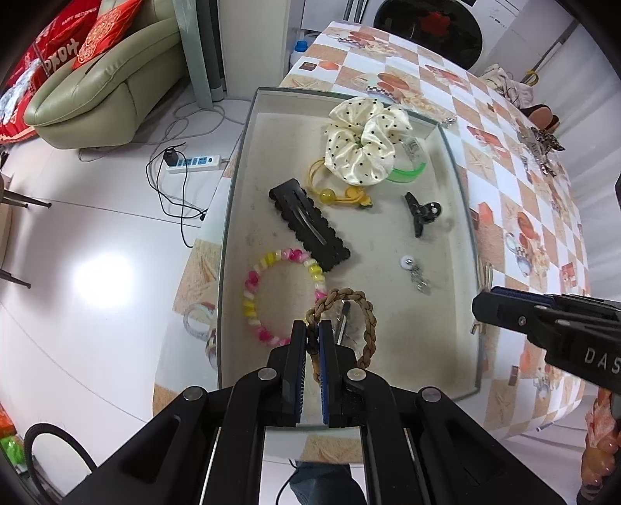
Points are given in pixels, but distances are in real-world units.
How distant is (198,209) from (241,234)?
70.1 centimetres

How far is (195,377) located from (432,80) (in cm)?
54.6

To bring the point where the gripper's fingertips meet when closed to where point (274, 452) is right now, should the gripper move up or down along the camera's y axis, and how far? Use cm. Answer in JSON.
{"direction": "down", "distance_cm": 11.8}

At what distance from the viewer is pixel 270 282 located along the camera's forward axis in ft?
0.586

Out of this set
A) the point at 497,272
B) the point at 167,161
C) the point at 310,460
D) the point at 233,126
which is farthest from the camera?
the point at 233,126

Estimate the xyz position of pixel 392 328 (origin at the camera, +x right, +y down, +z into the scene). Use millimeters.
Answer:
(65, 52, 186)

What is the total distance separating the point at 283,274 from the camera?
0.181 meters

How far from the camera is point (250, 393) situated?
68 millimetres

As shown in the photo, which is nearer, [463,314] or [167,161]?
[463,314]

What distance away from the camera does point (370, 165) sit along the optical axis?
18.4 cm

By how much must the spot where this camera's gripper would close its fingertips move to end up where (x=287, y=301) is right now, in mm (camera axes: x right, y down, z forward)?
(-19, -8, 47)

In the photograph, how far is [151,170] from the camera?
29.97 inches

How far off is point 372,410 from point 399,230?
0.174 metres

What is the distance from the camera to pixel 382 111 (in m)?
0.177

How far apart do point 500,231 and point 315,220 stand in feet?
0.814

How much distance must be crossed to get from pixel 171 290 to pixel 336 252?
0.714m

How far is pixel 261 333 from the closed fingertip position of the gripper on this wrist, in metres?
0.054

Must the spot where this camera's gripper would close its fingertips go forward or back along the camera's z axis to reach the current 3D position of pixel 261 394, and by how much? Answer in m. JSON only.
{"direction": "back", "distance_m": 0.061}

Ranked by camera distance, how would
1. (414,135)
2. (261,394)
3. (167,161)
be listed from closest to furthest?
(261,394) → (414,135) → (167,161)

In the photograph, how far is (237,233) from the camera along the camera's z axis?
179mm

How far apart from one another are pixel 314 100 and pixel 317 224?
14.2cm

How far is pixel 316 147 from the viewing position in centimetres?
21.7

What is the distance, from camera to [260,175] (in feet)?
0.659

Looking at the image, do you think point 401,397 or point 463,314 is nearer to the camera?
point 401,397

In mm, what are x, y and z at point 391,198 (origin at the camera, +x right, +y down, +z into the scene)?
(74, -64, 214)

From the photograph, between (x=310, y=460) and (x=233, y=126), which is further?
(x=233, y=126)

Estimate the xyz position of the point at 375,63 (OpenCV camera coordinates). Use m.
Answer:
(0.105, -0.337, 0.284)
